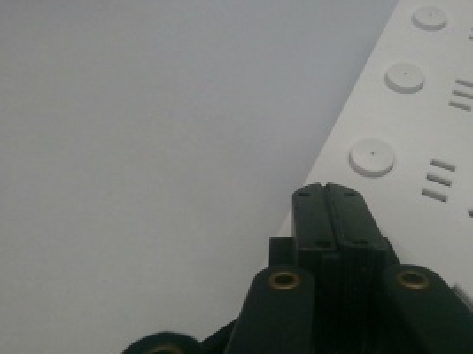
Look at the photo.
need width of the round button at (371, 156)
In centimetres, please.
1.5cm
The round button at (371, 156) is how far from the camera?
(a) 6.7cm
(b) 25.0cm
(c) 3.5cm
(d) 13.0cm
d
